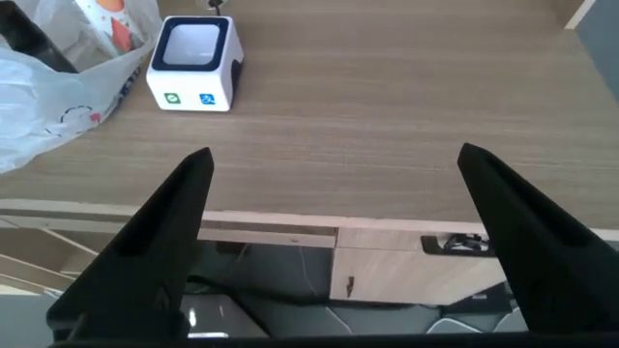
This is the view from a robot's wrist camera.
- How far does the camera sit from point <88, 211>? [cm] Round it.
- 37 cm
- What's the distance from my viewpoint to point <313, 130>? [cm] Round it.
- 42 cm
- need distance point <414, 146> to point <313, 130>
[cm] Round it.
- 13 cm
